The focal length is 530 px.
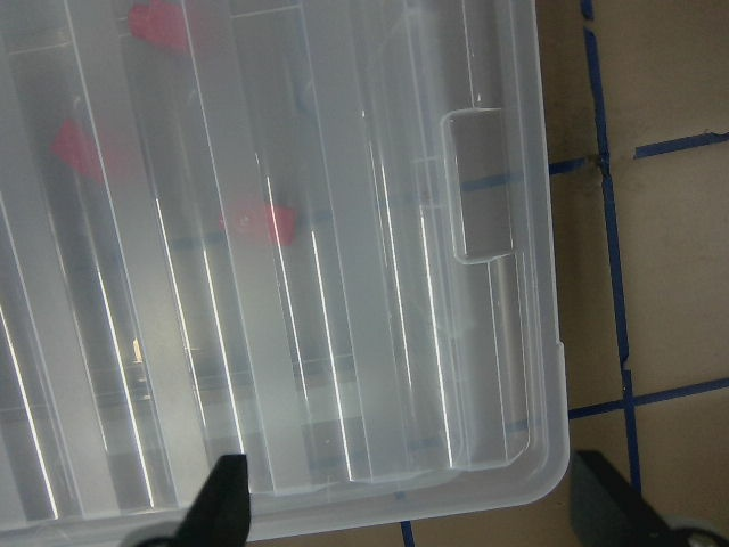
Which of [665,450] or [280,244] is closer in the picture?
[280,244]

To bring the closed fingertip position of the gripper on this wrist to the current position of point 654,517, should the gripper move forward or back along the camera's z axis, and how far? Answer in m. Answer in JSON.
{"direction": "back", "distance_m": 0.048}

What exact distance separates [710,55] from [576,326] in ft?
0.880

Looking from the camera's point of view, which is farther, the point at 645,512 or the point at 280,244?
the point at 280,244

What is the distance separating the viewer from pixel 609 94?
46.5 centimetres

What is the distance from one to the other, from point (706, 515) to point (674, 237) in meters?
0.300

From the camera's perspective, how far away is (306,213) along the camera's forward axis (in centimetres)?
43.5

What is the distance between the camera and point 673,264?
1.627 feet

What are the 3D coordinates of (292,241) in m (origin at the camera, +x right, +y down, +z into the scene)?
(-0.066, -0.024, 0.438)

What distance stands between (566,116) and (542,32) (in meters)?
0.075

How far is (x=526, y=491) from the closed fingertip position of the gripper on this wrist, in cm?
22.6

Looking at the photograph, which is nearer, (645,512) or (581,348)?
(645,512)

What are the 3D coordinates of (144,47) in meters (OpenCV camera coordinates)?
(-0.176, -0.172, 0.406)

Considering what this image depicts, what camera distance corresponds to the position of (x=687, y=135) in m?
0.474

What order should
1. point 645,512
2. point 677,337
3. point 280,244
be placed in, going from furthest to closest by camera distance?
point 677,337
point 280,244
point 645,512

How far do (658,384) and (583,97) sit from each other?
287 millimetres

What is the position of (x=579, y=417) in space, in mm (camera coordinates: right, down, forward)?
(206, 147, 522)

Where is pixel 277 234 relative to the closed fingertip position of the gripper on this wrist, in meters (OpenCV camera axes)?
(-0.089, -0.090, 0.278)

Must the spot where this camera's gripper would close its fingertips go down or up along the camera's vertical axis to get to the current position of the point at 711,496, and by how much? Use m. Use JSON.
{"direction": "down", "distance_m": 0.175}

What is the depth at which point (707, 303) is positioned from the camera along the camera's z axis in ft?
1.655

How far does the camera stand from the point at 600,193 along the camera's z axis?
481 millimetres

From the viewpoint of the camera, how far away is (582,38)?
17.95 inches

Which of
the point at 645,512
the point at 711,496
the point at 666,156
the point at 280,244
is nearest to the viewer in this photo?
the point at 645,512

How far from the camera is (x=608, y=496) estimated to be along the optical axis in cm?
12.2

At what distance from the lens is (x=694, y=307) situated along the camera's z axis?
1.655ft

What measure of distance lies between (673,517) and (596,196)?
1.138 ft

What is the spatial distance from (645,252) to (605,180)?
0.079 meters
